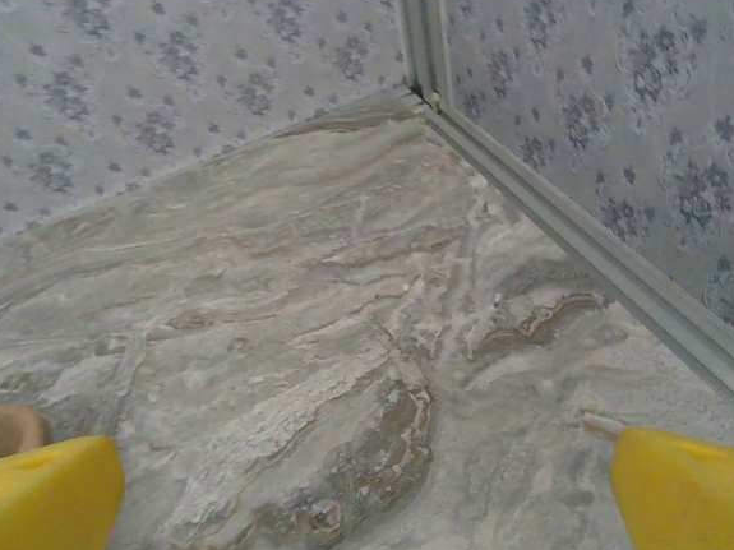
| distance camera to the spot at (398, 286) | 0.355 m |
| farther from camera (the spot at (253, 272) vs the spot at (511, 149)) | the spot at (511, 149) |
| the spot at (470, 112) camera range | 0.566 m |
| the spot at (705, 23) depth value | 0.266 m |
